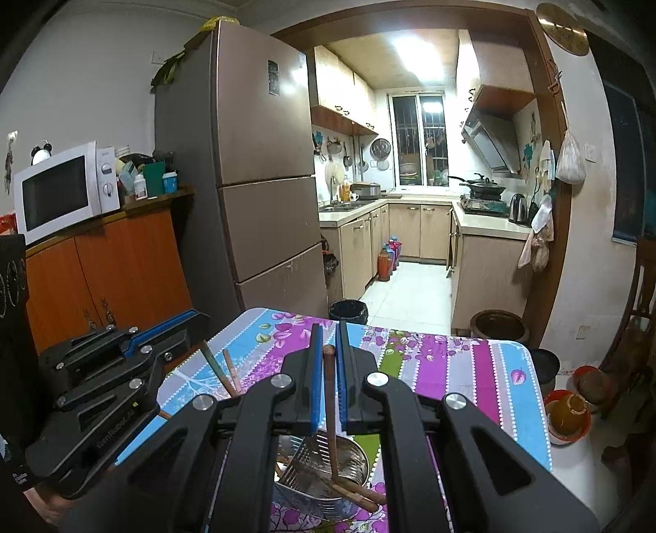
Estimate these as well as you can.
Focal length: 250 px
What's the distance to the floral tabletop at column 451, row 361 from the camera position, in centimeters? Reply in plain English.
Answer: From the viewpoint of this photo, the floral tabletop at column 451, row 361 is 46.2 cm away.
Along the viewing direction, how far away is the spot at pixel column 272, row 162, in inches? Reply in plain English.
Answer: The distance from the camera to the spot at pixel column 272, row 162 is 36.4 in.
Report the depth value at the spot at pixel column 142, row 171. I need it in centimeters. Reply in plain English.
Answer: Measured from the camera, the spot at pixel column 142, row 171 is 67.6 cm away.
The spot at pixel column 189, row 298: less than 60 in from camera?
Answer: Yes.
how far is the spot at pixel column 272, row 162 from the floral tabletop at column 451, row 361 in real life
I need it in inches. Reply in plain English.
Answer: The Euclidean distance from the floral tabletop at column 451, row 361 to the spot at pixel column 272, row 162 measures 36.1 in.
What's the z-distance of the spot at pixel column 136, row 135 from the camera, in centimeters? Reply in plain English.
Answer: The distance between the lens and the spot at pixel column 136, row 135 is 84.5 cm.
